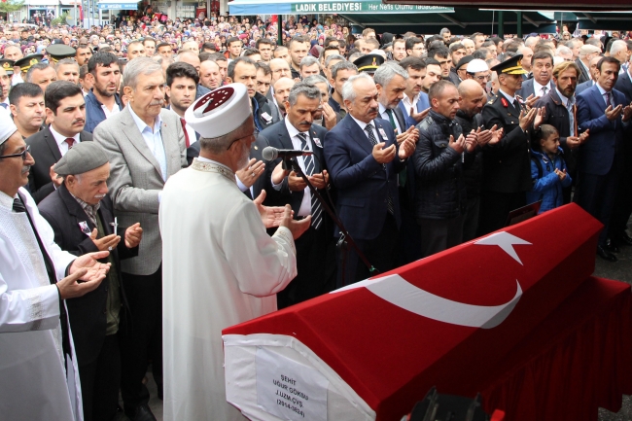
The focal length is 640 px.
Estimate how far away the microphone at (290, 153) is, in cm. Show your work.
Edge pixels: (262, 153), (312, 153)
Physical span across the line of sight ≈ 22.4 cm
Span in the image = 312 - 262 = 50 px
Distance = focal length * physical span / span in the image = 640 * 22.4 / 50 = 286.7 cm
